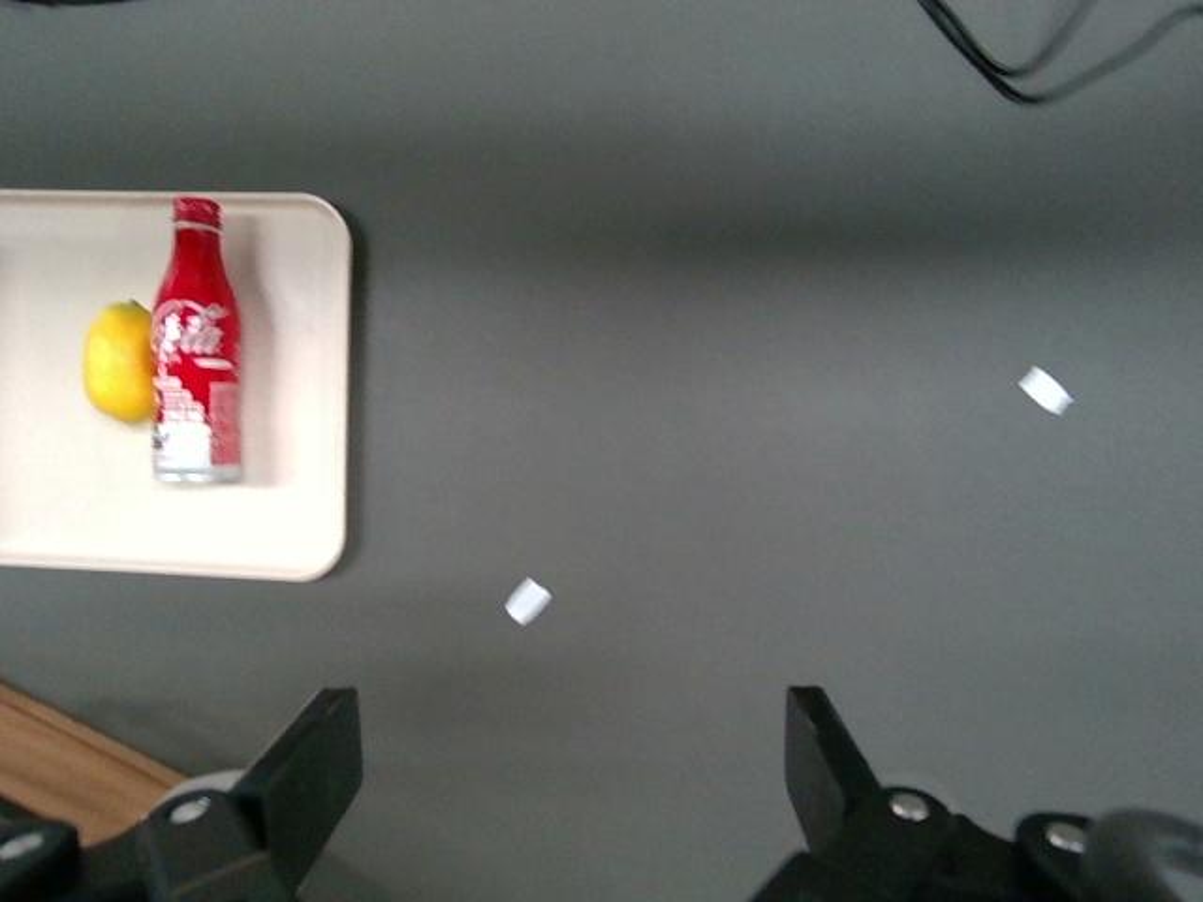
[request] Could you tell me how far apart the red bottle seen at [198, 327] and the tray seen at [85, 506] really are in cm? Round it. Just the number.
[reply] 17
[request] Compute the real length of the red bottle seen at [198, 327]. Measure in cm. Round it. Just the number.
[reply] 18
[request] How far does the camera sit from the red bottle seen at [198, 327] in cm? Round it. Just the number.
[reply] 46
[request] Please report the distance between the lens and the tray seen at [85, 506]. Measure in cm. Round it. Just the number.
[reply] 51
